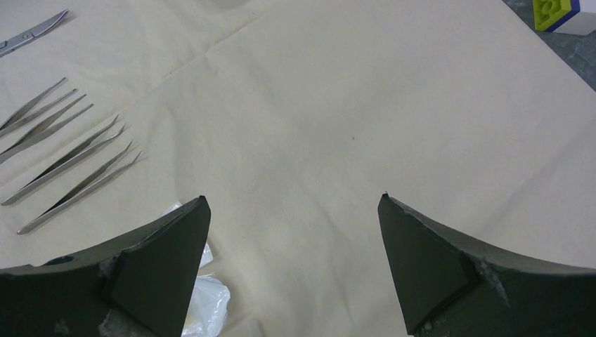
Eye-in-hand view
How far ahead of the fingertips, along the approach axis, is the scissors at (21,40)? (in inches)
7.9 in

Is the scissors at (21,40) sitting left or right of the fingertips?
left

